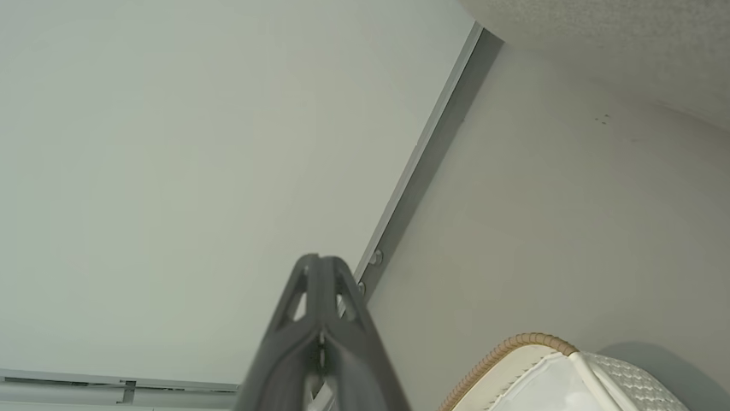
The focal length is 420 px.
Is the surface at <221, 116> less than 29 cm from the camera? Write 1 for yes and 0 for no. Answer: 0
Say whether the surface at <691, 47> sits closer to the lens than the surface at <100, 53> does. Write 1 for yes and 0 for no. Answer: 1
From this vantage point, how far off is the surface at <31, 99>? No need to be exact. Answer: 55 cm
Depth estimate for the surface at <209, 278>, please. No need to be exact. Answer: 79 cm
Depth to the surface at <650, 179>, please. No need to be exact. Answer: 50 cm
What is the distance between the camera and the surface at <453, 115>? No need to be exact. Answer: 84 cm
